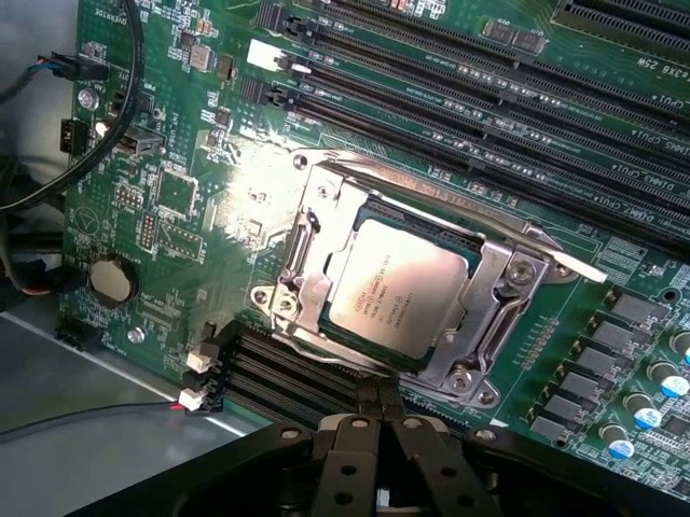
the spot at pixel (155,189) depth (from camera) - 16.5cm
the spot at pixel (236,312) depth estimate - 17.4cm
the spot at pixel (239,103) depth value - 14.5cm
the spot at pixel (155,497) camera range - 7.3cm
